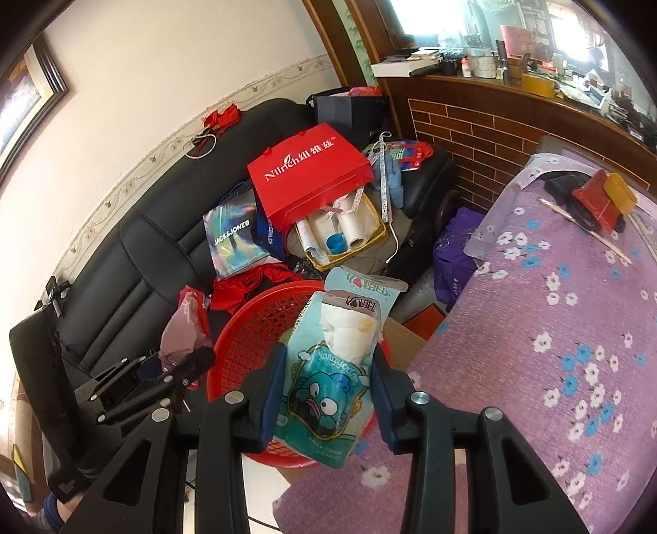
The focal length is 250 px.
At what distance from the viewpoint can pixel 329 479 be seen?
7.37 inches

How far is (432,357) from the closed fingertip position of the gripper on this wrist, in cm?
15.1

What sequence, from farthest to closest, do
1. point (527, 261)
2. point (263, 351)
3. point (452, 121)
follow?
1. point (452, 121)
2. point (263, 351)
3. point (527, 261)

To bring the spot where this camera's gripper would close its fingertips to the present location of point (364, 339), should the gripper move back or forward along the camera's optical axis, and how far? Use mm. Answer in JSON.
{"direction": "back", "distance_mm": 27}

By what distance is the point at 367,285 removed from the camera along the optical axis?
13.2 centimetres

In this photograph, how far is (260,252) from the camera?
0.798 metres

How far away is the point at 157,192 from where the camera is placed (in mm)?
809

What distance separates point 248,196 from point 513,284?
84.1 cm

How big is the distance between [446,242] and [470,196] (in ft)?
0.846

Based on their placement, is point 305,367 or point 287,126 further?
point 287,126

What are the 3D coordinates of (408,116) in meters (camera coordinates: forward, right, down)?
(0.861, 0.359, -0.716)

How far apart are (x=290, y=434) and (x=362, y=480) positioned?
0.489ft

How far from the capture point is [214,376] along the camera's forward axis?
0.262 meters

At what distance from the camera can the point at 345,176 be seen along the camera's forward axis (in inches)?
27.44

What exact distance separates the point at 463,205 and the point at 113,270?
4.942 feet

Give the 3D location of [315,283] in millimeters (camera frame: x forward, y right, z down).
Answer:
(286, -10, -1)

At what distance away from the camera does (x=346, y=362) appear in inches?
3.86

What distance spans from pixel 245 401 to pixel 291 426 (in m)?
0.036

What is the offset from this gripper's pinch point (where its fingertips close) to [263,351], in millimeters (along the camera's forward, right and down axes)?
(206, -86, 57)

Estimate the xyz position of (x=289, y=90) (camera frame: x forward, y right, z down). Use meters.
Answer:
(1.038, -0.186, -1.028)

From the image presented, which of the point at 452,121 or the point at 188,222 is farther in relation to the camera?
the point at 188,222

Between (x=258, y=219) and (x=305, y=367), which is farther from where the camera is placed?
(x=258, y=219)

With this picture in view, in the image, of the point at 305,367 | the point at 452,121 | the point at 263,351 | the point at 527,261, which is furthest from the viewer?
the point at 452,121

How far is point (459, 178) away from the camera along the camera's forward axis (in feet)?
2.862

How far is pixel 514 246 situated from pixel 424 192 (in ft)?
1.957

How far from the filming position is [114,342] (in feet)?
2.615

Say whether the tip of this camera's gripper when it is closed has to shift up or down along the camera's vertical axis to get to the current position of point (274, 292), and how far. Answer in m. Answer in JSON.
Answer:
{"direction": "up", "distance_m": 0.026}
